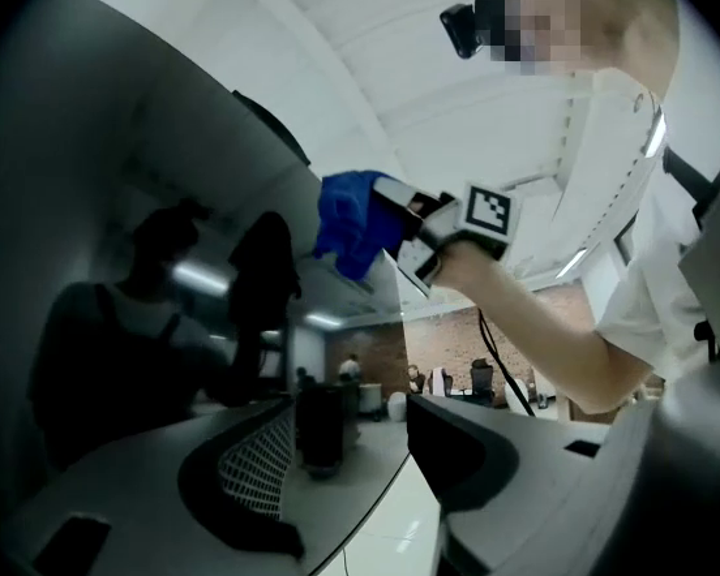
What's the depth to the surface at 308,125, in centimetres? 119.6 centimetres
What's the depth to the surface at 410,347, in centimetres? 503.1 centimetres
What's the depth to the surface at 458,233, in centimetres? 20.4 centimetres
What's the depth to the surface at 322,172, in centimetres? 160.0 centimetres
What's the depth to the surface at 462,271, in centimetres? 22.4 centimetres
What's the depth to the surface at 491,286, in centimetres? 21.3 centimetres
